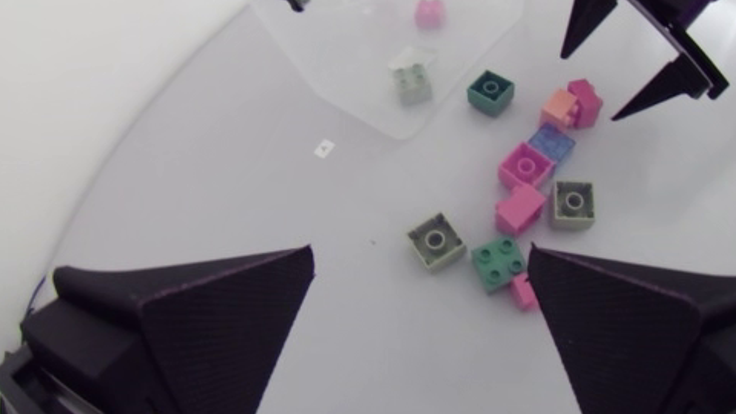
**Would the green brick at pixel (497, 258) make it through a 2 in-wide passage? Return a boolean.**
true

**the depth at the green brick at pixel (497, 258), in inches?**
8.9 in

